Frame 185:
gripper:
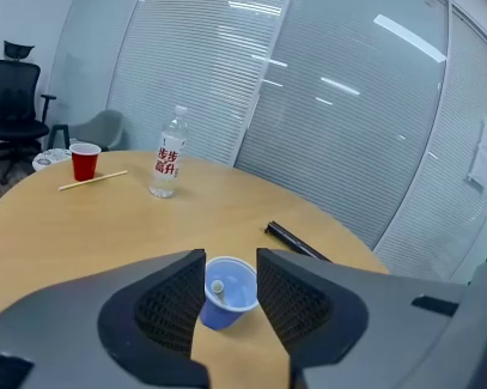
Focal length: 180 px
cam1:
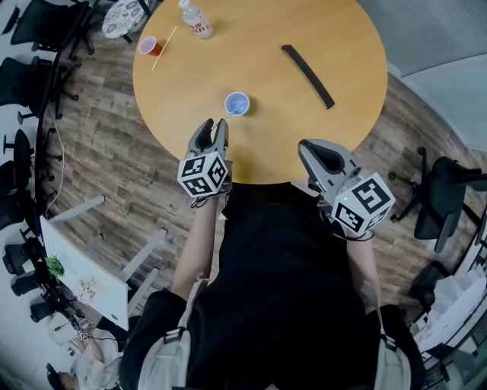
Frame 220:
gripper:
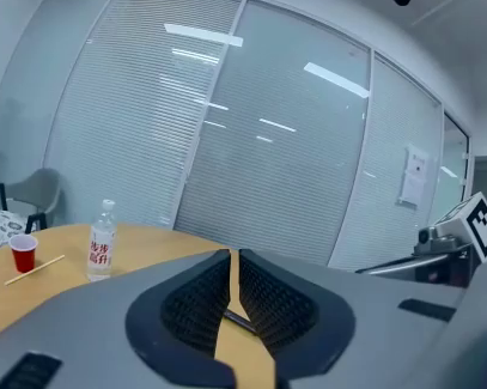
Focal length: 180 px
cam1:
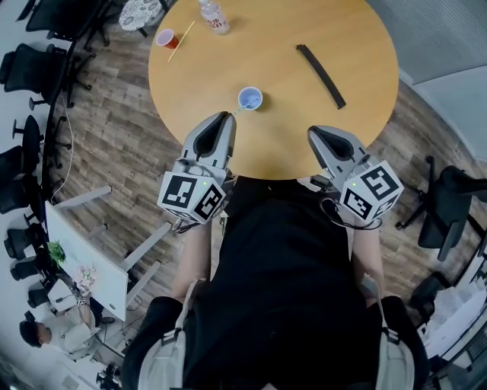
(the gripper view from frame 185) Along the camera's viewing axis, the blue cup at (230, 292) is 22.3cm out.
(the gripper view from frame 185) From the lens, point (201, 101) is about 96.3cm away.
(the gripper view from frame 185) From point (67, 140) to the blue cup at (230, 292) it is 148.2cm.
